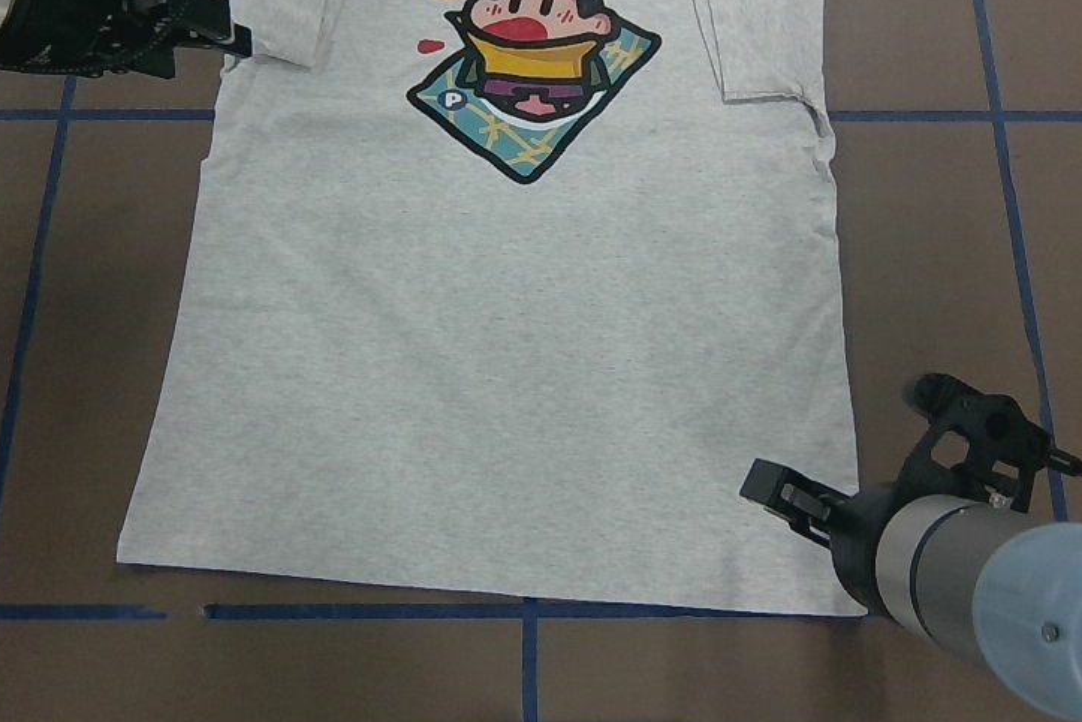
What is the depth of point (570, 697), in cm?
73.7
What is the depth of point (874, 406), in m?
0.819
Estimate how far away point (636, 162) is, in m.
0.881
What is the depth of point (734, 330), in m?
0.833
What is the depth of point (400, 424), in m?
0.804
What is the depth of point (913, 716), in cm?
73.6
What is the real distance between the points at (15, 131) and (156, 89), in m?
0.123
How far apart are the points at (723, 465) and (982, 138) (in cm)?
36.7
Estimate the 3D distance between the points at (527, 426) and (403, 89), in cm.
31.1
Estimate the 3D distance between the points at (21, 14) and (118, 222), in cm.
29.6
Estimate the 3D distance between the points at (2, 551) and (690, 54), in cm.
67.1
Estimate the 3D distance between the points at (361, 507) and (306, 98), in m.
0.351
